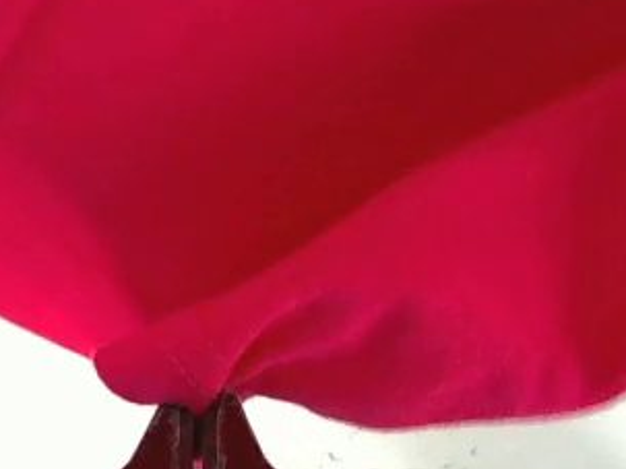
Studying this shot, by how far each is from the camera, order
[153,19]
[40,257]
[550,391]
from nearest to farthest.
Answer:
[153,19] < [40,257] < [550,391]

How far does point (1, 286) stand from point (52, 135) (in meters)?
0.043

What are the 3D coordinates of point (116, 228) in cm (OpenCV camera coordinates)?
(-4.7, -0.2, 19.1)

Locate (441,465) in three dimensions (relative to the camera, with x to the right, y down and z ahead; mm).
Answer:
(44, 81, 283)

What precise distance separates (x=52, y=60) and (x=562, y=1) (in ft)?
0.369

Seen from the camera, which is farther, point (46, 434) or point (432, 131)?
point (46, 434)

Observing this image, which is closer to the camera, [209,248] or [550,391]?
[209,248]

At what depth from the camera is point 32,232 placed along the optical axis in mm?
185

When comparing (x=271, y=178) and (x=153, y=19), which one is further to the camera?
(x=271, y=178)

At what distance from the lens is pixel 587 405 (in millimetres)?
270

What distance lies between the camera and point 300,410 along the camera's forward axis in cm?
24.7

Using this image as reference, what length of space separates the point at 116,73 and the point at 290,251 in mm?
62

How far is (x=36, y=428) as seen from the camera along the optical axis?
0.722 ft

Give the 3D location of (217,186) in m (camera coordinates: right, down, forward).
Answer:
(-0.023, -0.011, 0.193)

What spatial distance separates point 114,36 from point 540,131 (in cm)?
10.4

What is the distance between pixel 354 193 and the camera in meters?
0.203

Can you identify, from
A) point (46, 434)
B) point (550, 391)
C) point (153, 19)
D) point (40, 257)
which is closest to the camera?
point (153, 19)

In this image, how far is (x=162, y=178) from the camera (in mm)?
187

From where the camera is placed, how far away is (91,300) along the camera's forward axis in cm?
20.0

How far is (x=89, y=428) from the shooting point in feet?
0.742

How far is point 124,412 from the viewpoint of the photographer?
0.226 metres

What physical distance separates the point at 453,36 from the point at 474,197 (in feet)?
0.133

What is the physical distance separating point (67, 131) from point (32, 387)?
7.8 centimetres
